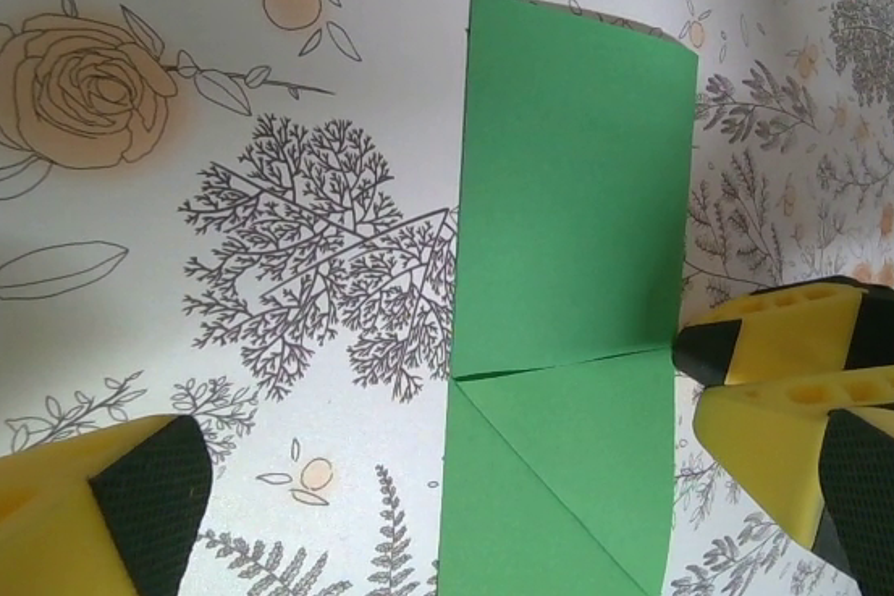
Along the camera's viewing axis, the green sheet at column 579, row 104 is 18.8 centimetres out.
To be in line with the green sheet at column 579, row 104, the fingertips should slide 2.1 centimetres right.
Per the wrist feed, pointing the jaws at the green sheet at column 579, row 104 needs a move up.
